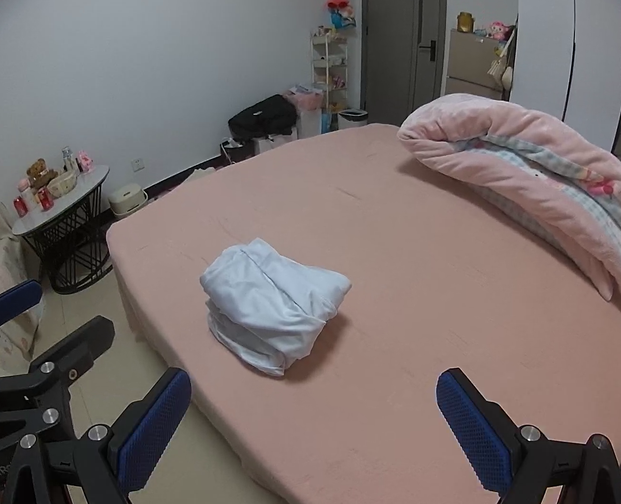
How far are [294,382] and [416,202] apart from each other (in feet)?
2.095

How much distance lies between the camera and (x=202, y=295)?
559 mm

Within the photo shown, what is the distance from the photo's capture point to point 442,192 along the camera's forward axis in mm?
891

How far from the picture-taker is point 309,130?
2327 mm

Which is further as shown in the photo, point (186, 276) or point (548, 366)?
point (186, 276)

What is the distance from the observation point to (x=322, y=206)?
812mm

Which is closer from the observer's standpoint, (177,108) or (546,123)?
(546,123)

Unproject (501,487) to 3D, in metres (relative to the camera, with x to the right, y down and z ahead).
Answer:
(0.057, 0.068, 0.052)

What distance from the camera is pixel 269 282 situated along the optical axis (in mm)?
429

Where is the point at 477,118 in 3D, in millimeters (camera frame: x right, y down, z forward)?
(491, -415, 723)

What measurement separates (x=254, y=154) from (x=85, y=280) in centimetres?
140.4

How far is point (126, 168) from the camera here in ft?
5.601

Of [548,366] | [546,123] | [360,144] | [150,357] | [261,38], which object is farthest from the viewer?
[261,38]

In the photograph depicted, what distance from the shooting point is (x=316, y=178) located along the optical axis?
94.3cm

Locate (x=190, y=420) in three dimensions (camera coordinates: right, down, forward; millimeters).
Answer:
(-374, 503, 743)

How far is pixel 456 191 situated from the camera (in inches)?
35.66

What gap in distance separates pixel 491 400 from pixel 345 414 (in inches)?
9.50

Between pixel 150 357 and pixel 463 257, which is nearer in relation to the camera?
pixel 463 257

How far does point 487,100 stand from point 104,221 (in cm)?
223.0

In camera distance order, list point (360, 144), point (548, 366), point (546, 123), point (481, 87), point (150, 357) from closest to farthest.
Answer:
point (548, 366), point (546, 123), point (150, 357), point (360, 144), point (481, 87)

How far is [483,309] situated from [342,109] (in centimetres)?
254.3

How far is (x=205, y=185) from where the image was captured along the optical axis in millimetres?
952

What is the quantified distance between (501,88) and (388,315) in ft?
6.514
